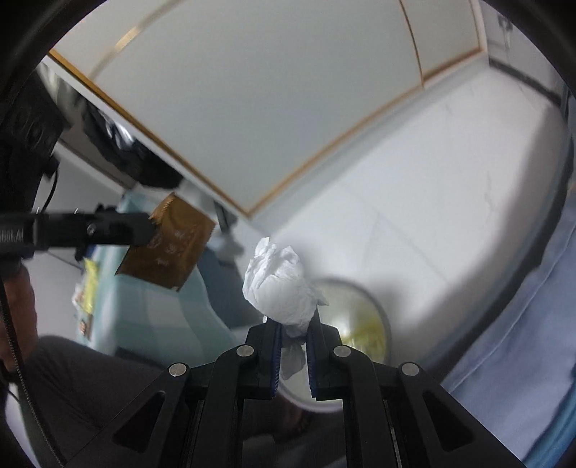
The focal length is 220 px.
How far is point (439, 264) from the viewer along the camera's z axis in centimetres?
47.3

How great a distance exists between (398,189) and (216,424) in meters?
0.688

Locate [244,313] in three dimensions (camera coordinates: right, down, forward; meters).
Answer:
(-0.155, 0.201, 0.677)

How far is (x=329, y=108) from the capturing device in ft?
1.635

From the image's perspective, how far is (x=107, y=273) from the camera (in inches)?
12.87

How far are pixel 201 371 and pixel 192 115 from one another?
463 mm

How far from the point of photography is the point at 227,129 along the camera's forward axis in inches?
16.63

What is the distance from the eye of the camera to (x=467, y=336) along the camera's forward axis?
0.215 m

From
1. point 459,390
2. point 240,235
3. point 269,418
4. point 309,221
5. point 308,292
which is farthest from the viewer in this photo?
point 240,235

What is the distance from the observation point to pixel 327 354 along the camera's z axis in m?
0.082

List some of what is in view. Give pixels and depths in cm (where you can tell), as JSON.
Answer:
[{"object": "crumpled white tissue", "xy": [283, 288], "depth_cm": 11.0}, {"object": "trash bin", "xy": [364, 324]}]

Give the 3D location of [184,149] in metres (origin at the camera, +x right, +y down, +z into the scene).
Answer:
(-0.236, -0.218, 0.402)

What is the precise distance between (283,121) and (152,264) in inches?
19.03

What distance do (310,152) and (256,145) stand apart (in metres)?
0.168

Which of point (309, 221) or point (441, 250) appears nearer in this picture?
point (441, 250)

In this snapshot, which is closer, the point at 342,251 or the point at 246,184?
the point at 246,184

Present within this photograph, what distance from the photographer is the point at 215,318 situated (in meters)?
0.409

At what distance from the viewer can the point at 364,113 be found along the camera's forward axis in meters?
0.557
